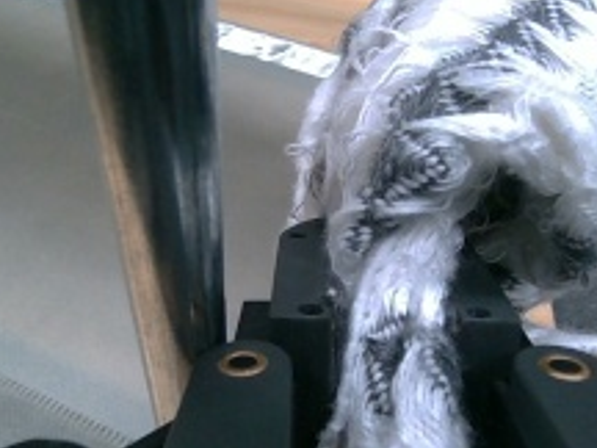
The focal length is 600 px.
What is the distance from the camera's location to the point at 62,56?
332 mm

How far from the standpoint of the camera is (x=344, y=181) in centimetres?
9.4

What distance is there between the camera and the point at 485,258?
10.1 centimetres

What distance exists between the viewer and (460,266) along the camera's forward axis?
9.3 centimetres

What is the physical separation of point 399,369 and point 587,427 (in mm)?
25

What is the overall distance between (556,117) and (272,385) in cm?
5.3

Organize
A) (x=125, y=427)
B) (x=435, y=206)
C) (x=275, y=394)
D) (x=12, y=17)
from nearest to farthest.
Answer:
(x=275, y=394) < (x=435, y=206) < (x=125, y=427) < (x=12, y=17)

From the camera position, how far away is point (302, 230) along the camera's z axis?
0.11 m

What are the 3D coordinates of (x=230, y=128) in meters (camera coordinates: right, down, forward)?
(-0.032, -0.046, 0.293)

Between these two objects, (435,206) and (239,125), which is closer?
(435,206)

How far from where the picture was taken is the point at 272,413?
65mm

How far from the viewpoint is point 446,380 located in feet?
0.26

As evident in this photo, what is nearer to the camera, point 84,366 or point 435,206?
point 435,206

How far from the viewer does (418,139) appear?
0.284 ft

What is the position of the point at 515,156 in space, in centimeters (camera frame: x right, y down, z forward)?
(3.1, -1.0, 8.4)

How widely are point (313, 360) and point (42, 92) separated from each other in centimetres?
27.1

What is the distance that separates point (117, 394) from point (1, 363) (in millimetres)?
39
